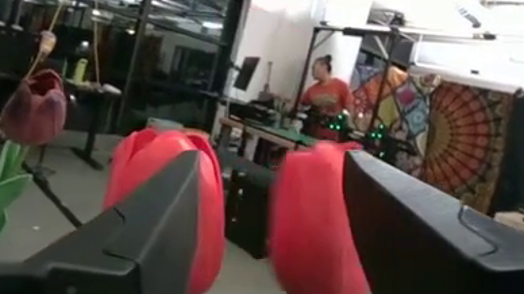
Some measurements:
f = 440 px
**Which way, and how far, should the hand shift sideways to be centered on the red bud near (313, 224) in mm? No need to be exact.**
About 9 mm to the right.

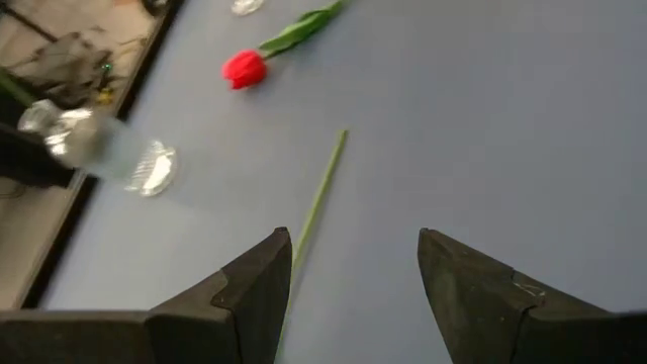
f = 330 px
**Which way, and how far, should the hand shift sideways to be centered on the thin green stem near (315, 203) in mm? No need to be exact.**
About 20 mm to the left.

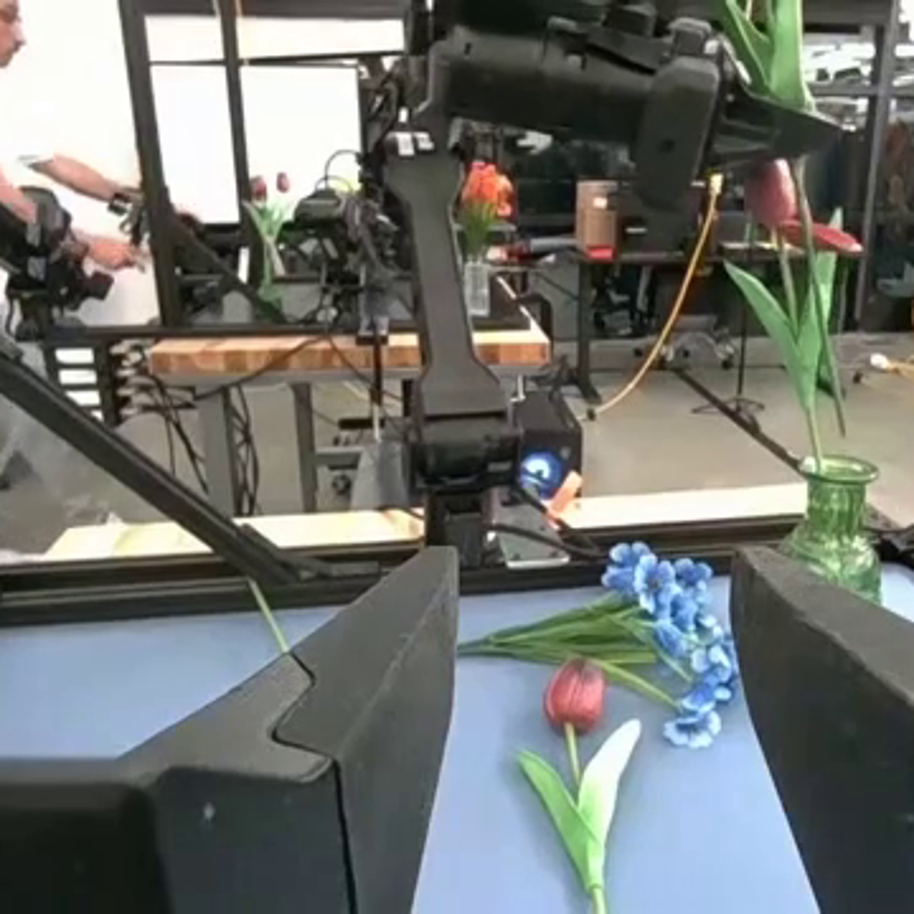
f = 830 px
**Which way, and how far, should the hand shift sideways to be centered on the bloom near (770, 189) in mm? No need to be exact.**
About 116 mm to the right.

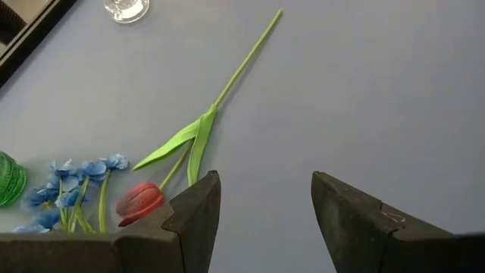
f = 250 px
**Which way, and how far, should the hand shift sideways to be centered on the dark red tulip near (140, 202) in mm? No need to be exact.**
About 111 mm to the left.

